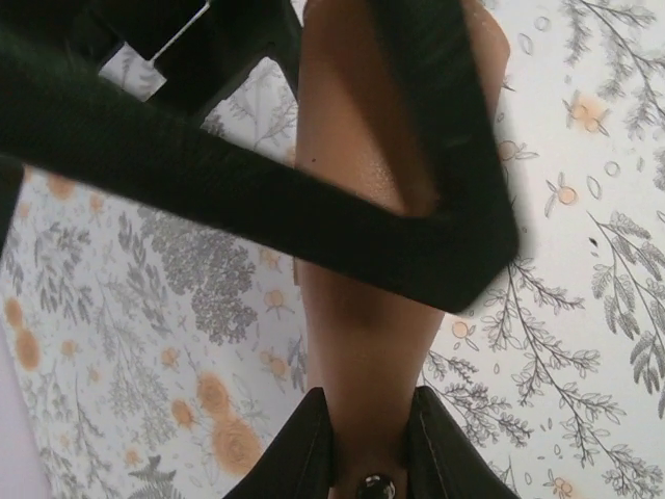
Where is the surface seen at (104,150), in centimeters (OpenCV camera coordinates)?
(-2.1, -0.9, 4.2)

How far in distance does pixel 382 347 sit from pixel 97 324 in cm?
39.6

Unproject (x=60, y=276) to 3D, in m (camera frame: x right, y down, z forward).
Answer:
(-0.245, 0.024, 0.423)

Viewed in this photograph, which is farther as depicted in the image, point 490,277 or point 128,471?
point 128,471

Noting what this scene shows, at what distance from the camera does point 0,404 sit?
460 millimetres

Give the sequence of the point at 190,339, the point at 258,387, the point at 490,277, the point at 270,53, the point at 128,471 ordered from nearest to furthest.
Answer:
the point at 490,277, the point at 270,53, the point at 258,387, the point at 190,339, the point at 128,471

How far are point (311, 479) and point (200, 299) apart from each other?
296mm

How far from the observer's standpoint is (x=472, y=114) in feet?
0.171

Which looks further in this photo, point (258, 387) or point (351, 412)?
point (258, 387)

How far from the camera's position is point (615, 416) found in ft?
0.689

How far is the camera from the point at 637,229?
199 millimetres

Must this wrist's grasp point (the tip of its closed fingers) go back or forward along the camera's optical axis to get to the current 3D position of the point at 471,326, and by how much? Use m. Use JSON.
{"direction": "forward", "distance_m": 0.147}

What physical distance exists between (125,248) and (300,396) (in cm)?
19.2

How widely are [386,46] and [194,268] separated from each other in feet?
1.016

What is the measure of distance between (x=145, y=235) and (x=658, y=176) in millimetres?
341

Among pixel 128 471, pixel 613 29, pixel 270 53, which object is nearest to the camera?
pixel 270 53

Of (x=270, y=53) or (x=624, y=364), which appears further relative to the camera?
(x=624, y=364)

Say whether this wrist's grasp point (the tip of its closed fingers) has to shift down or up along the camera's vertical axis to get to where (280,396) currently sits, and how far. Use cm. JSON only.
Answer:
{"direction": "down", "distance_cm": 6.6}

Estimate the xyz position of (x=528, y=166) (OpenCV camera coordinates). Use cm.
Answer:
(10.0, -4.2, 22.1)

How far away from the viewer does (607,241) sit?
0.676 ft

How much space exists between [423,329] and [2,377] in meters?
0.535

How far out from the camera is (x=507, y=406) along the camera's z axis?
236 millimetres

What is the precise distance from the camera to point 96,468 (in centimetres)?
42.2

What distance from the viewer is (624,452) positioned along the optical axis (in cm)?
20.9

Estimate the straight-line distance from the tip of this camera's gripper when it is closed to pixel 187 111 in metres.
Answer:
0.100

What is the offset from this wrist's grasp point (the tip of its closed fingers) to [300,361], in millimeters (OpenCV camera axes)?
(-29, 40, 205)

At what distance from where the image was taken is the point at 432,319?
7.6cm
